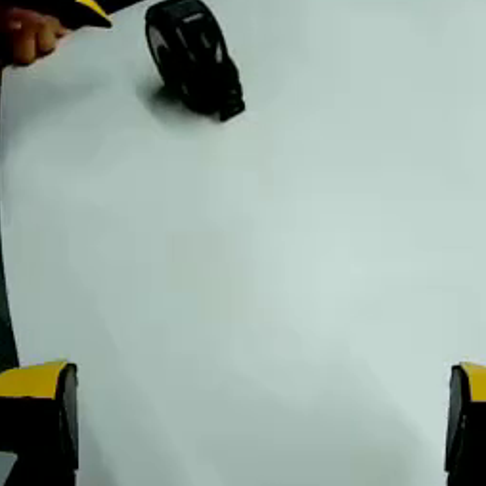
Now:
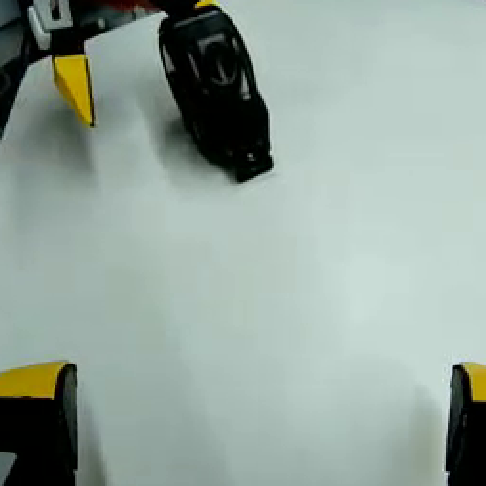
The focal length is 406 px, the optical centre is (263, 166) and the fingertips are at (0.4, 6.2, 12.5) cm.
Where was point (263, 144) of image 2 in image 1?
[237, 92]
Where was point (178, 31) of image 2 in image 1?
[169, 13]
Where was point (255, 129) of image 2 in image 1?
[229, 82]
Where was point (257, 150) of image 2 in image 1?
[233, 97]
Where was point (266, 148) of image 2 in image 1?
[240, 95]
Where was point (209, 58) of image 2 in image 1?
[194, 31]
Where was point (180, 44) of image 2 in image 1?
[170, 23]
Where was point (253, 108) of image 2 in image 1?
[225, 67]
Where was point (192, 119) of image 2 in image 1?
[180, 81]
